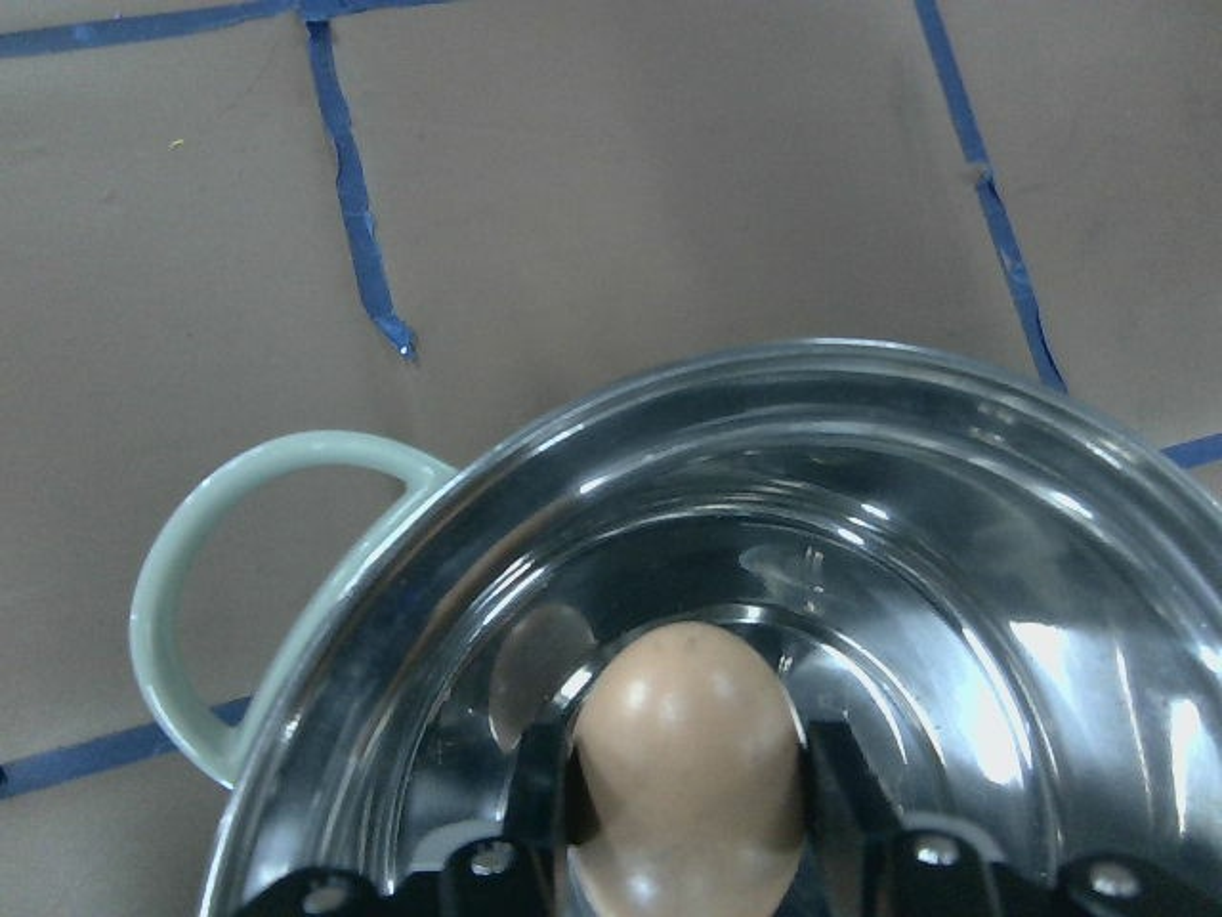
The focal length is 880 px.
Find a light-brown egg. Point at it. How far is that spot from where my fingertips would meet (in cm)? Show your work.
Where the fingertips would meet: at (684, 778), depth ≈ 16.0 cm
Light-brown egg: at (690, 746), depth ≈ 14.2 cm
Forward = object depth - fingertip depth = 14.2 - 16.0 = -1.8 cm
Right of the fingertips ≈ 0.0 cm
Down from the fingertips ≈ -1.2 cm
Distance = sqrt(forward^2 + right^2 + down^2) = sqrt((-1.8)^2 + 0.0^2 + (-1.2)^2) = 2.2 cm
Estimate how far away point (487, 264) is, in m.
0.312
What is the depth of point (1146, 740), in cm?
21.5
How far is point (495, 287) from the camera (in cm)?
31.1
